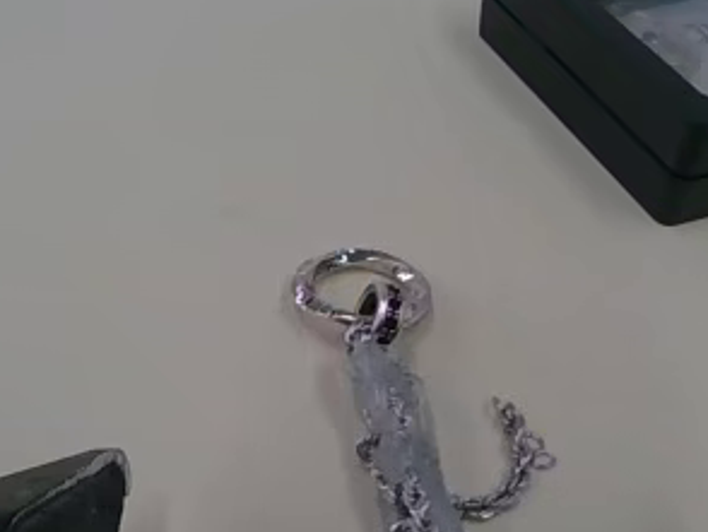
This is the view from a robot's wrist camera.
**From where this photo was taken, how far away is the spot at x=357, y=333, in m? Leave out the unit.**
0.134

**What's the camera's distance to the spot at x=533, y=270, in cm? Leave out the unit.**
15.4

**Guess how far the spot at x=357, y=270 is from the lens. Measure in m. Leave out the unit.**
0.148

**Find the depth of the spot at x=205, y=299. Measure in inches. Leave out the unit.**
5.6

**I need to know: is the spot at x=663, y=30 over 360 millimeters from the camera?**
no

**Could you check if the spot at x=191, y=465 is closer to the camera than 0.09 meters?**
no

